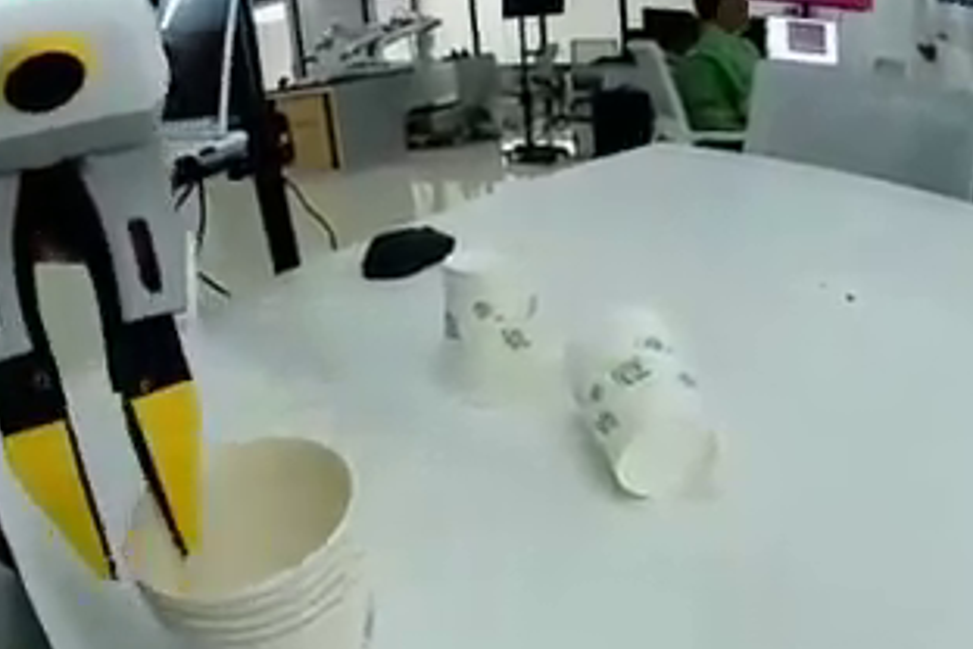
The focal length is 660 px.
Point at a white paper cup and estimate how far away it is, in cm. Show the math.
Position in the image: (497, 344)
Opposite edges: (497, 257), (497, 400)
Size in the image = 400 - 257 = 143 px
Physical size ≈ 8.9 cm
Depth = focal length * physical size / size in the image = 660 * 8.9 / 143 = 41.1 cm
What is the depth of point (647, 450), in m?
0.30
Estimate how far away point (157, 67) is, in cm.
16.2
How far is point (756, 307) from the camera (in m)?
0.50
